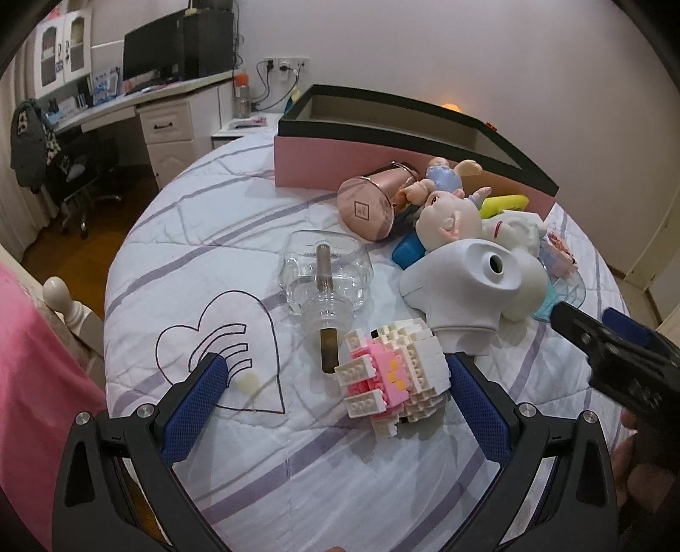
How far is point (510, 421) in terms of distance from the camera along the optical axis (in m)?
0.056

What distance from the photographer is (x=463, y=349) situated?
107 millimetres

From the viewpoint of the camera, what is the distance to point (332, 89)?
319 mm

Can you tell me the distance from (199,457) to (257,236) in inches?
5.09

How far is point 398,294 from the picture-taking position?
0.143 metres

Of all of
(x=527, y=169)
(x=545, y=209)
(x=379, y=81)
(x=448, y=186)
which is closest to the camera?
(x=448, y=186)

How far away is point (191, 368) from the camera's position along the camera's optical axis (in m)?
0.101

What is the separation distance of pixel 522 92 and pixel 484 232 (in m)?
1.548

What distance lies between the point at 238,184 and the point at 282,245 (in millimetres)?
87

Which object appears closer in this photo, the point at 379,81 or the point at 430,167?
the point at 430,167

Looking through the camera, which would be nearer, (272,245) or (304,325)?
(304,325)

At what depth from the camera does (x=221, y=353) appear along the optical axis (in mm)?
108

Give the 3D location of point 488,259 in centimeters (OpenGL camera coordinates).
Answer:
(6.6, 0.9, -9.8)

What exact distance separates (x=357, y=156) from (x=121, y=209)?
1788 millimetres

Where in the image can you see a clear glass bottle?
[325,278]

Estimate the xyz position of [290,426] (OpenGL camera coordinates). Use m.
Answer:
(-0.017, -0.059, -0.091)

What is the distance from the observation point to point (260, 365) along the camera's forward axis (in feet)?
0.351

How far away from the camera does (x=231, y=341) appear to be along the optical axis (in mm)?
112
